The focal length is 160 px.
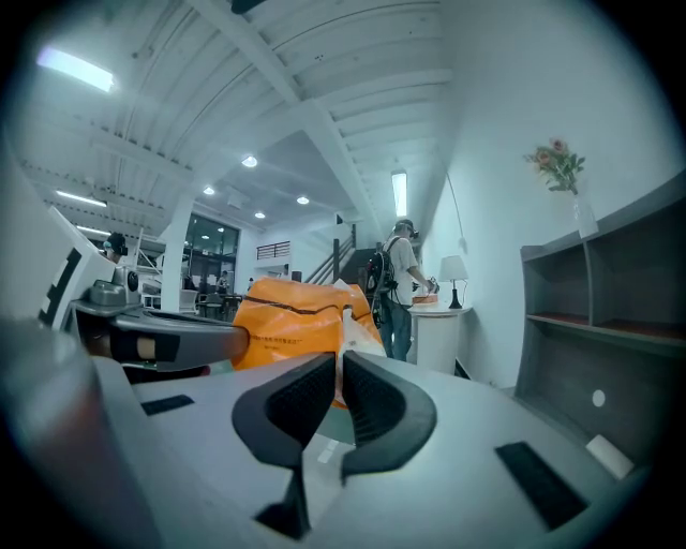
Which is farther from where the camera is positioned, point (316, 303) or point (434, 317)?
point (434, 317)

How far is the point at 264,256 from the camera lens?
13.916 feet

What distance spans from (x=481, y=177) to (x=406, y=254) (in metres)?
0.885

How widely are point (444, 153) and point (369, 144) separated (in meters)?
0.900

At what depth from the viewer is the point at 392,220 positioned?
3.786 metres

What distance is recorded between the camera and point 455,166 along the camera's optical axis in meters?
1.243

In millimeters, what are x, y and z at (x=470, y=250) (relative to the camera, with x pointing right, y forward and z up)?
(1171, 1249, 202)

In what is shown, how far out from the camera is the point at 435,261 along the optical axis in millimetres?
2555

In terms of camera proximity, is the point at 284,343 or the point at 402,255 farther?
the point at 402,255

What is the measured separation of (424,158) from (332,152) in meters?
1.273

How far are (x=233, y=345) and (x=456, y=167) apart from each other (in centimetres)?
196.9

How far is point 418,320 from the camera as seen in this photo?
1109mm

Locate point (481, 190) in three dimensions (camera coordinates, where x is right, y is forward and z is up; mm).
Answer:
(1022, 888, 601)

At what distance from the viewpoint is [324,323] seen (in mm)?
125

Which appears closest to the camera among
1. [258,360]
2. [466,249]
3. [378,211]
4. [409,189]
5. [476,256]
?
[258,360]

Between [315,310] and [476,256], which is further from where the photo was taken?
[476,256]

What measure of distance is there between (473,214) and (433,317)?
0.931m

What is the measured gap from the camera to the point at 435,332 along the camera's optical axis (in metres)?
1.031

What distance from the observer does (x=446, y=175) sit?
1532mm

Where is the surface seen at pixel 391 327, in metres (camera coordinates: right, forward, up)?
(0.490, 1.509, -0.544)

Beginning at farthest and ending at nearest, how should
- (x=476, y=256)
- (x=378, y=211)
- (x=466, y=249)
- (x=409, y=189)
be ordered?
1. (x=378, y=211)
2. (x=409, y=189)
3. (x=466, y=249)
4. (x=476, y=256)

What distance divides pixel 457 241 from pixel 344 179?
5.415 ft

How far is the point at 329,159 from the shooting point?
1.668 meters
